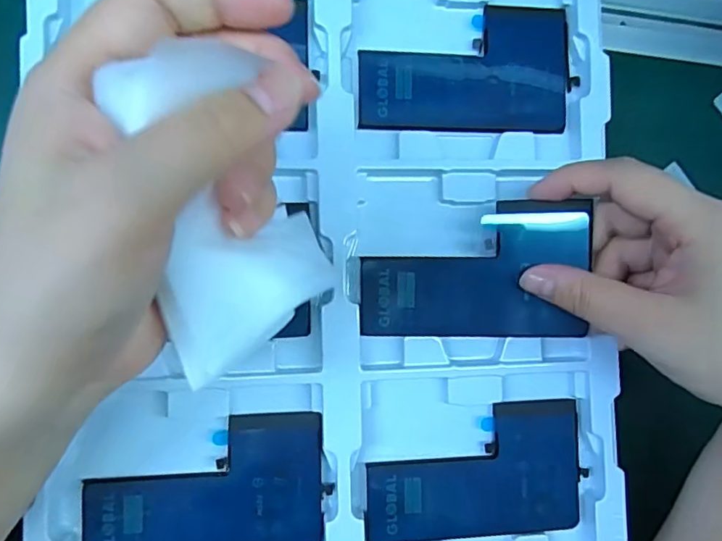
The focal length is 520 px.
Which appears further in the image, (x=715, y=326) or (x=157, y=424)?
(x=157, y=424)

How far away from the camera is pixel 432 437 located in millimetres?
266

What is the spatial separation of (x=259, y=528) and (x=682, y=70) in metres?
0.343

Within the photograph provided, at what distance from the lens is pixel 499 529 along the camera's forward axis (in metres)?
0.262

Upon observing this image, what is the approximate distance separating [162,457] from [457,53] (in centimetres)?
24.7

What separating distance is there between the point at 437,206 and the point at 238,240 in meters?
0.126

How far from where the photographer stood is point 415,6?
27.2 cm

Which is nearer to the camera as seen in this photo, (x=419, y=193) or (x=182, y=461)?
(x=182, y=461)

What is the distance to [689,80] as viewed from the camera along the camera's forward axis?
1.001ft

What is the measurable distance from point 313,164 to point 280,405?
0.118m

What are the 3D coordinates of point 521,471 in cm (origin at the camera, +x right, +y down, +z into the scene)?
(8.2, 10.2, 26.4)

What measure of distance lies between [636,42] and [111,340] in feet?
1.049

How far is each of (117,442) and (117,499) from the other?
2.5cm

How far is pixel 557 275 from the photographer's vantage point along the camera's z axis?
0.235 m

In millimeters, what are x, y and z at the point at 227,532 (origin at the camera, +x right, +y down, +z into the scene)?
(-63, 124, 248)

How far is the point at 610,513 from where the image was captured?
0.259 meters

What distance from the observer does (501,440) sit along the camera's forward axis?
265mm

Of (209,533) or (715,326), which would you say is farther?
(209,533)

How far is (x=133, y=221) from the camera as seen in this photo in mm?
128

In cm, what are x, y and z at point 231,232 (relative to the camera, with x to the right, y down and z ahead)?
(-4.2, -1.2, 17.2)

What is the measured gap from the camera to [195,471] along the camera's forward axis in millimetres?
248
